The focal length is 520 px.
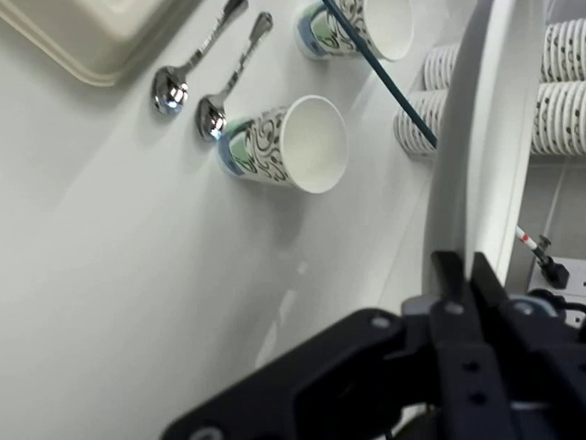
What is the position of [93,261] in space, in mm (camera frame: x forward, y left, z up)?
(459, 163, -34)

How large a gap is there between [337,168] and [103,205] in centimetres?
20.7

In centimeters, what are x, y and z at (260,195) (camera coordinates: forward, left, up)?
(57.9, 3.4, 2.7)

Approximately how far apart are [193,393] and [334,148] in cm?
28.3

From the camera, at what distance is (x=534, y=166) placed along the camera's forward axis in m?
0.73

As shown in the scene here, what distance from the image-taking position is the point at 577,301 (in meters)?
0.58

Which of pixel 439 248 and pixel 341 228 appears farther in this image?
pixel 341 228

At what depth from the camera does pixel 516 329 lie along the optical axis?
0.11 metres

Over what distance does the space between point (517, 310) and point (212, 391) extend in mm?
481

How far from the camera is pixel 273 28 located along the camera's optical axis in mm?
578

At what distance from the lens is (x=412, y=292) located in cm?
74.1

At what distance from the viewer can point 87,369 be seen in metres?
0.46

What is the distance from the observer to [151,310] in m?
0.50

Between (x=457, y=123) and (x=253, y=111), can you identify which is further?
(x=253, y=111)

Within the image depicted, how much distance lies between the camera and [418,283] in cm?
74.5

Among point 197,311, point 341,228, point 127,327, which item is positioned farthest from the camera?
point 341,228

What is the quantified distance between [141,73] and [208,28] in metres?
0.09
